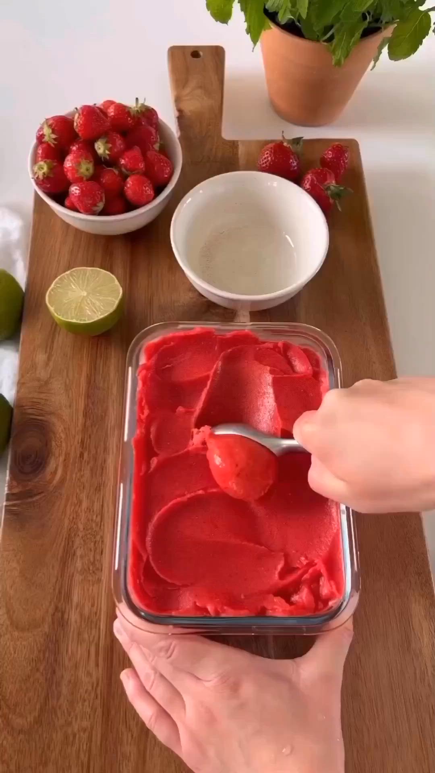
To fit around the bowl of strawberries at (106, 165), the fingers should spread 11.1 cm.
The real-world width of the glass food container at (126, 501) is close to 14.7 cm.
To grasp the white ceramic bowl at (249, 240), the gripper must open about 12.0 cm.
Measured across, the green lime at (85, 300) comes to 5.5 cm.
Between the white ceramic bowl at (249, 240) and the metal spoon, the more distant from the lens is the white ceramic bowl.
